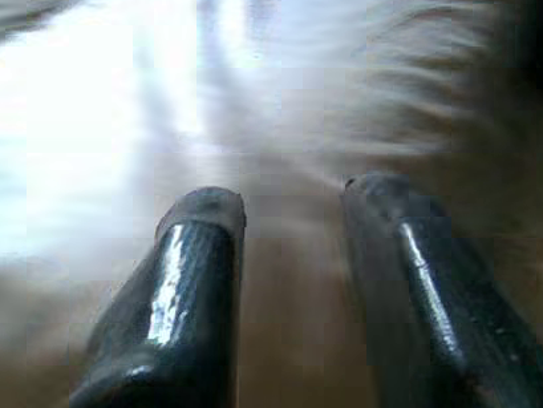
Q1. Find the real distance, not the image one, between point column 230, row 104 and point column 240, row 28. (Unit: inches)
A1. The estimated distance from point column 240, row 28 to point column 230, row 104 is 4.3 in.

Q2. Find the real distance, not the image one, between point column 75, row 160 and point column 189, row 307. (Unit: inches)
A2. The estimated distance from point column 189, row 307 to point column 75, row 160 is 7.9 in.

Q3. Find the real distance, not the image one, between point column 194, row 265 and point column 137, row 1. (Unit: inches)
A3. The estimated distance from point column 137, row 1 to point column 194, row 265 is 15.8 in.

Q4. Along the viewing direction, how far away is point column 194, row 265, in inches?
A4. The estimated depth of point column 194, row 265 from the camera is 2.6 in.

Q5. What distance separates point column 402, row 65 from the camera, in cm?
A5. Measured from the camera, point column 402, row 65 is 29.5 cm away.

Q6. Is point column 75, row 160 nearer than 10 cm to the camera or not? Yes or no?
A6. no

